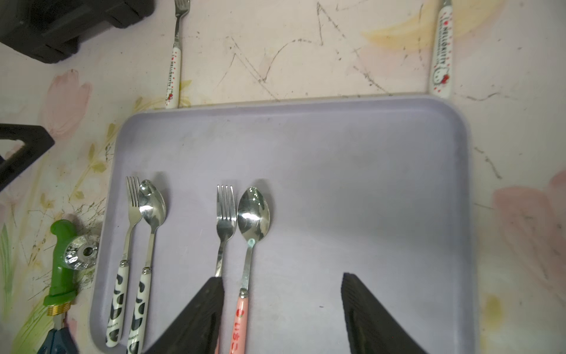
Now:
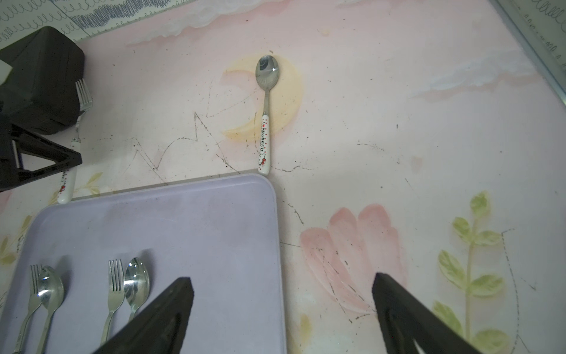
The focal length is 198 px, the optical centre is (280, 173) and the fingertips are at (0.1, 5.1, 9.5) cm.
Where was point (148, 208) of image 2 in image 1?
[258, 129]
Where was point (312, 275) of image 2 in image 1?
[510, 249]
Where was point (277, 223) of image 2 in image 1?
[464, 172]
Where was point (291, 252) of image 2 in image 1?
[476, 213]
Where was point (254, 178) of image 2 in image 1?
[424, 104]
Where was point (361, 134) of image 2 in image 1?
out of view
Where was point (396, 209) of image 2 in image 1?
out of view
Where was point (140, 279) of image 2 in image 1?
[261, 216]
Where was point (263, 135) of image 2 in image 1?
[446, 38]
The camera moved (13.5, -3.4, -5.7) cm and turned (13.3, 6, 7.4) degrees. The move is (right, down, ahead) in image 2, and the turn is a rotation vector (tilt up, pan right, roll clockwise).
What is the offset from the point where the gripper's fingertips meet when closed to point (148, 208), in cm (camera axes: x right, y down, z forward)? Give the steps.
Match in image 1: (258, 129)
Lens distortion: small
Without the rotation = (258, 129) rotated by (-13.3, -6, -7.4) degrees = (235, 180)
Parallax in x = 235 - 148 = 87 px
Pixels from centre = 235 - 280 = -45 px
Depth = (focal length * move right - pixels from centre * move ahead) / parallax = (198 * 13.5 - (-45) * (-5.7)) / 87 = (2673 - 256.5) / 87 = 2416.5 / 87 = 27.8 cm
Right of the camera ≈ -18.6 cm
Down from the camera ≈ 4.6 cm
Offset = (right, down, depth) - fingertips = (-18.6, 4.6, 27.8) - (0.1, 5.1, 9.5) = (-18.7, -0.5, 18.3) cm
Would closing now pinch that exact spot? no
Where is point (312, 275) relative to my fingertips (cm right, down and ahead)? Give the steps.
Match in image 1: (510, 249)
Lens distortion: small
Without the rotation = (510, 249) rotated by (-13.3, -6, -7.4) degrees = (496, 265)
Parallax in x = 496 - 312 = 184 px
Pixels from centre = 496 - 280 = 216 px
Depth = (focal length * move right - pixels from centre * move ahead) / parallax = (198 * 13.5 - 216 * (-5.7)) / 184 = (2673 - (-1231.2)) / 184 = 3904.2 / 184 = 21.2 cm
Right of the camera ≈ 3.4 cm
Down from the camera ≈ 10.2 cm
Offset = (right, down, depth) - fingertips = (3.4, 10.2, 21.2) - (0.1, 5.1, 9.5) = (3.3, 5.1, 11.7) cm
Would closing now pinch that exact spot? no
